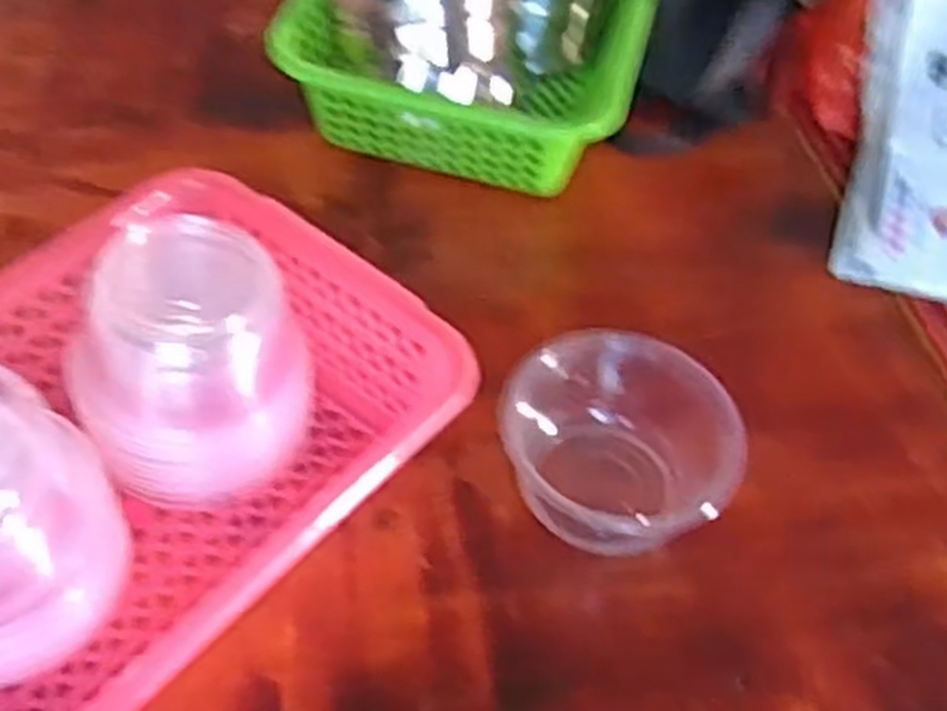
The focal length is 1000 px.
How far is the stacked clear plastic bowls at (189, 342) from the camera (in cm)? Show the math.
Edge pixels: (189, 212), (189, 511)
True span ≈ 14.7 cm
Apparent span = 511 - 212 = 299 px
Distance from the camera = focal length · true span / apparent span = 1000 · 14.7 / 299 = 49.2 cm
